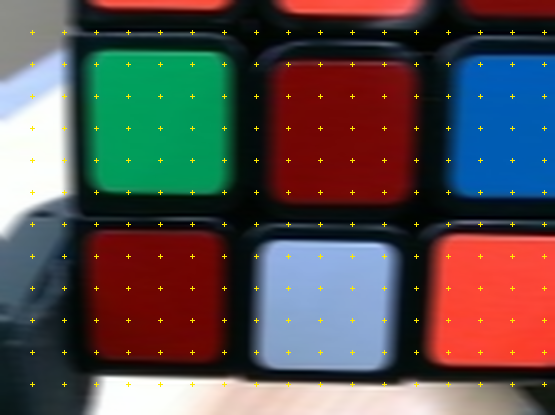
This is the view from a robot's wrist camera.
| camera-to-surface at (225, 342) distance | 8.5 centimeters |
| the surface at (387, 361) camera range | 8.5 centimeters |
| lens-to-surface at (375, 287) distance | 8.3 centimeters |
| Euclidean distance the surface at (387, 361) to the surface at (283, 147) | 2.9 centimeters |
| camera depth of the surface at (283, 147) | 8.1 centimeters |
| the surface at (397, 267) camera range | 8.2 centimeters |
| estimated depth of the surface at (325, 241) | 8.2 centimeters |
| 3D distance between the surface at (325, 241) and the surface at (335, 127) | 1.3 centimeters |
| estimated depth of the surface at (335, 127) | 8.0 centimeters |
